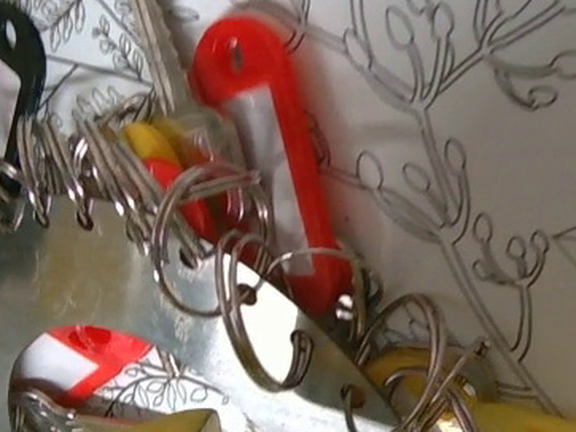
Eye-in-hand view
From where this photo was taken, how far away is point (315, 192)? Answer: 9.5 cm
which one closer to camera, point (136, 175) or point (21, 246)? Answer: Point (136, 175)
what is distance of point (352, 320) to the camera Answer: 9.9 cm
If I'm looking through this camera, how far away is point (229, 135)? Answer: 9.9 cm
